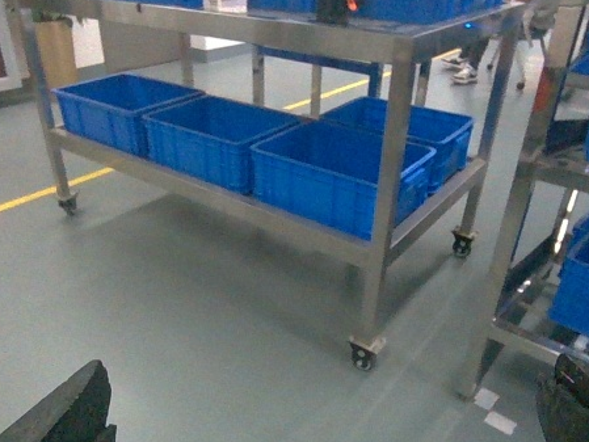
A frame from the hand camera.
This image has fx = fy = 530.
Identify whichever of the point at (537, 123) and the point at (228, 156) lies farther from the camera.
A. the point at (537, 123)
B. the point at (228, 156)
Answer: B. the point at (228, 156)
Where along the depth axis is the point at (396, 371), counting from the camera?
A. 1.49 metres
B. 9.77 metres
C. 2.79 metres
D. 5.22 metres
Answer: A. 1.49 metres
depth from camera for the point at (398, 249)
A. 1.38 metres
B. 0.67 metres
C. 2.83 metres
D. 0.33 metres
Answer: A. 1.38 metres
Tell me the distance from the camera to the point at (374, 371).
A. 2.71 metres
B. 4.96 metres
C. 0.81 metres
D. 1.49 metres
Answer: D. 1.49 metres
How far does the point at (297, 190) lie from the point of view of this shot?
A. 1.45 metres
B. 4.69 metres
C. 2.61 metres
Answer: A. 1.45 metres
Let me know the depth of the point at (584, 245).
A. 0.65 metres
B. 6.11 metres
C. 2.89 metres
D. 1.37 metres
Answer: D. 1.37 metres
